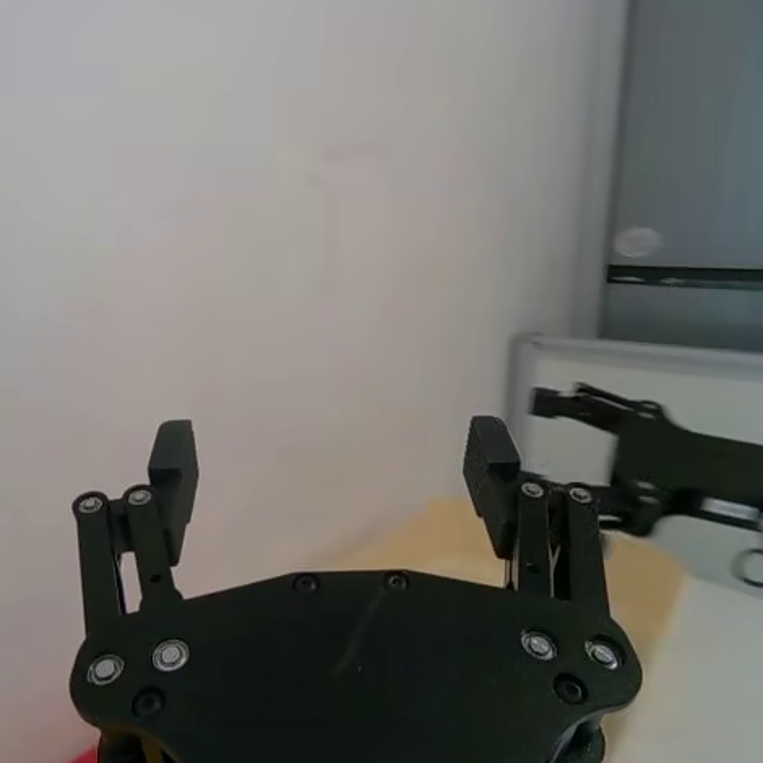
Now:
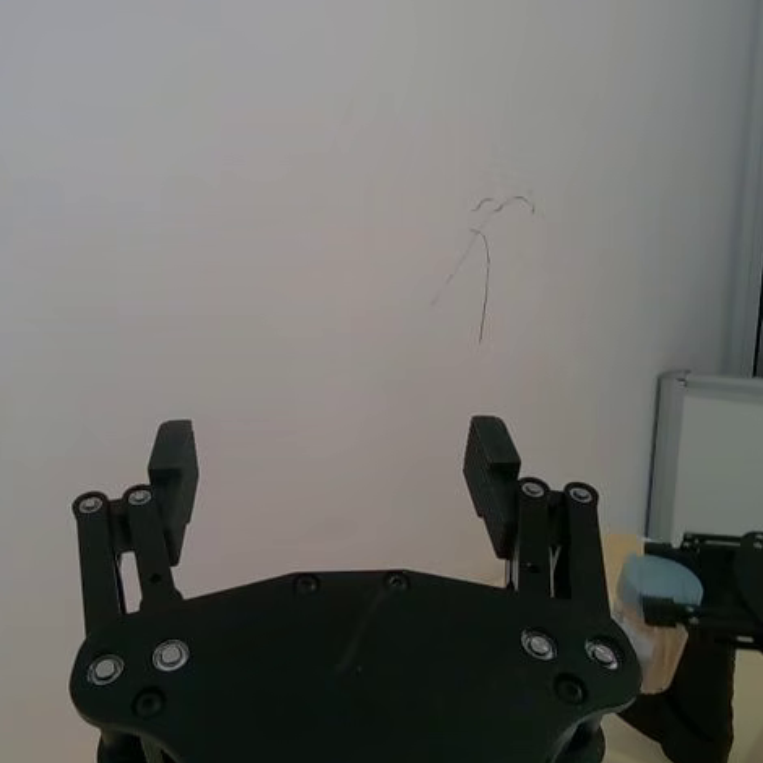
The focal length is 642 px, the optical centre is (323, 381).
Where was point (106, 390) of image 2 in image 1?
out of view
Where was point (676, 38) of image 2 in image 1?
out of view
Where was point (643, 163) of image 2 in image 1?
[495, 112]
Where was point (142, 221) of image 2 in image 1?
out of view
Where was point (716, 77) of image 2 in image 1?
[567, 31]
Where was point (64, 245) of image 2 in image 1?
out of view
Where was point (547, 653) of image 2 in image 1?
on the gripper
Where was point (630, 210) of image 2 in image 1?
[482, 161]
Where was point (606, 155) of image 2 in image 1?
[457, 98]
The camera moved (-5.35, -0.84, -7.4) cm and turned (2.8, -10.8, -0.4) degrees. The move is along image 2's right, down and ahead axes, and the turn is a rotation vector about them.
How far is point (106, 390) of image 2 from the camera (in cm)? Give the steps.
Same point in image 1: out of view, so can't triangulate
Depth ≈ 38.4 cm
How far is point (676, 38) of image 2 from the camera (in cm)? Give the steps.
Same point in image 1: out of view, so can't triangulate
Depth ≈ 78.2 cm
